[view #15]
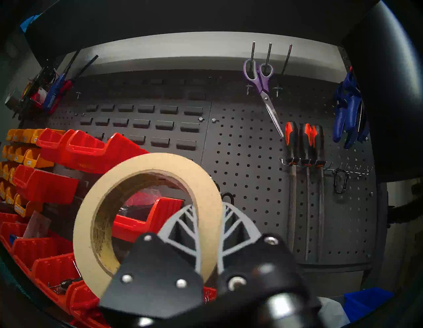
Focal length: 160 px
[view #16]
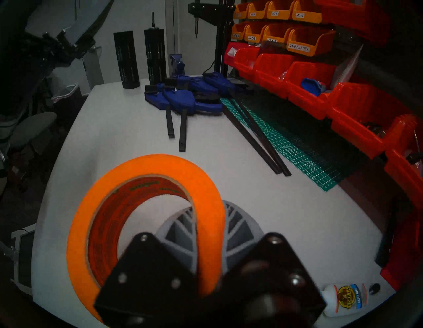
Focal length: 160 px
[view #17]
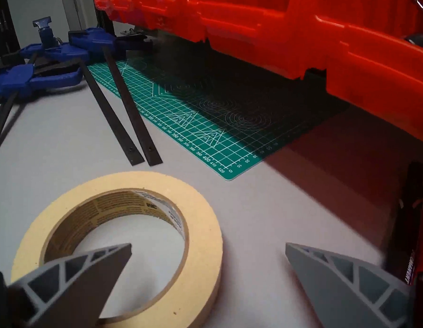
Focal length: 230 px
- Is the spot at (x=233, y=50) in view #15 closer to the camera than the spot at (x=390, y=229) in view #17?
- No
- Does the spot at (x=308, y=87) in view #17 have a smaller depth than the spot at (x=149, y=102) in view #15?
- Yes
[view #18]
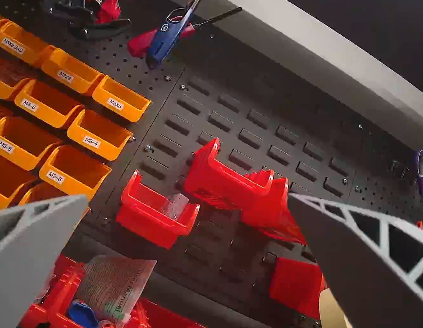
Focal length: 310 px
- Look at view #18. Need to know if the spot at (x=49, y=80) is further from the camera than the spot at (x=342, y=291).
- Yes
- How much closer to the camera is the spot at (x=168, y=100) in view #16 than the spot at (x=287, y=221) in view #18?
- 64 mm
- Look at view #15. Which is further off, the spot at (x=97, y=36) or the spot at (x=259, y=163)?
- The spot at (x=97, y=36)
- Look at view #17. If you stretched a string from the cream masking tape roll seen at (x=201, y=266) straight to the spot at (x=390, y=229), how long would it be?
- Approx. 138 mm
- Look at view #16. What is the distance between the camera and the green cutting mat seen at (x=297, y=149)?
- Approx. 330 mm
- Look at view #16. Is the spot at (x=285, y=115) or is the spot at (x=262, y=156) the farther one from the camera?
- The spot at (x=285, y=115)
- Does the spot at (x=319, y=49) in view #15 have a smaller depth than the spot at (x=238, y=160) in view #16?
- No
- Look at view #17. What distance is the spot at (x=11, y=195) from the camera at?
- Approx. 174 mm
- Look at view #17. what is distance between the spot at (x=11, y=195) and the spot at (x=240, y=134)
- Approx. 219 mm
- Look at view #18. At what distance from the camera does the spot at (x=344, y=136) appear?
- Approx. 737 mm
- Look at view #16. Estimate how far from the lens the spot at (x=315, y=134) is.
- Approx. 382 mm
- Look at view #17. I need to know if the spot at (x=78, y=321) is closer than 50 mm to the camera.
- No
